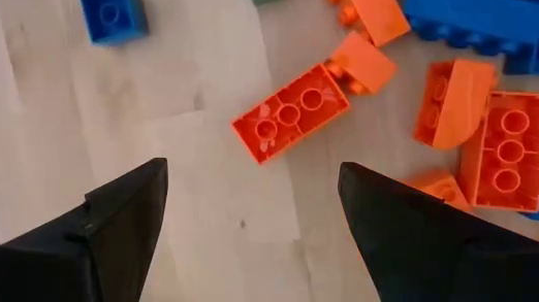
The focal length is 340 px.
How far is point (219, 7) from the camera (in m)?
0.22
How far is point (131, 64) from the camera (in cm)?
23.3
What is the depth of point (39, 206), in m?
0.26
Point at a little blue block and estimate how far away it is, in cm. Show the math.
Location: (113, 13)
Edge pixels: (86, 24), (142, 5)
Span in the image = √((142 - 86)² + (24 - 5)²) = 59 px
Real span ≈ 3.8 cm
Distance = focal length · real span / span in the image = 340 · 3.8 / 59 = 21.9 cm
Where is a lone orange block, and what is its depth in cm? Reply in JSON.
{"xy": [289, 122], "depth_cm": 19.7}
